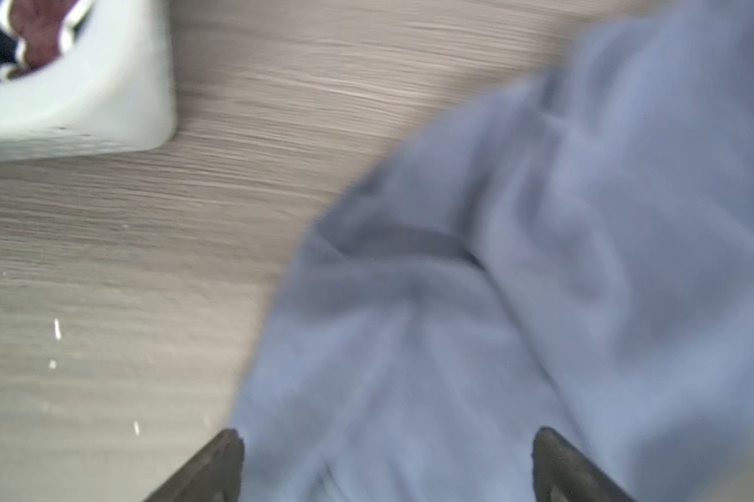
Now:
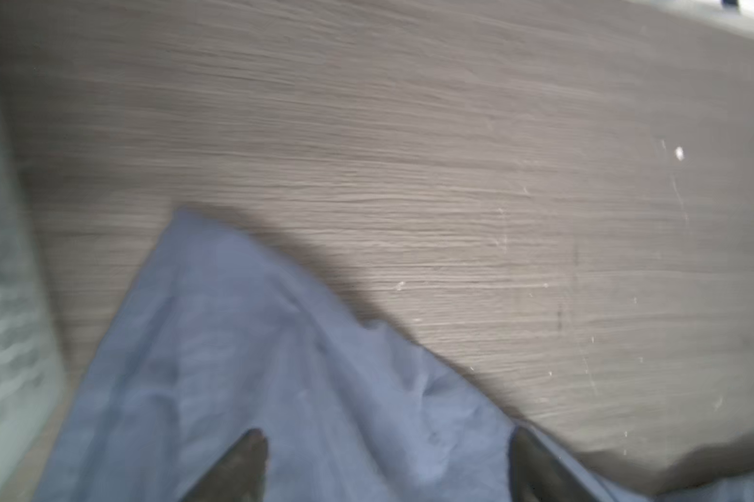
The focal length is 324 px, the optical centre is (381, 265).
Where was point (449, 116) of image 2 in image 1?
out of view
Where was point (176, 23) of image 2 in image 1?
out of view
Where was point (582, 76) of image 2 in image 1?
out of view
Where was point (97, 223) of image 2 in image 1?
[201, 16]
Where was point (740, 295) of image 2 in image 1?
out of view
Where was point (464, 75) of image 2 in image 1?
out of view
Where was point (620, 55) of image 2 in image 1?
out of view
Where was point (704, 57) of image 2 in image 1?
out of view
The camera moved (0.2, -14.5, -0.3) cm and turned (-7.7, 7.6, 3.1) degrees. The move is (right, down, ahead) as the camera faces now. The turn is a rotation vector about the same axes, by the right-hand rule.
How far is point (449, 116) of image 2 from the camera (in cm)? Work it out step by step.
Same point in image 1: out of view, so can't triangulate
Depth by eye ≈ 21.9 cm
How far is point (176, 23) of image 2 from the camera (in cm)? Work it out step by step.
Same point in image 1: out of view, so can't triangulate
Depth by eye ≈ 17.7 cm
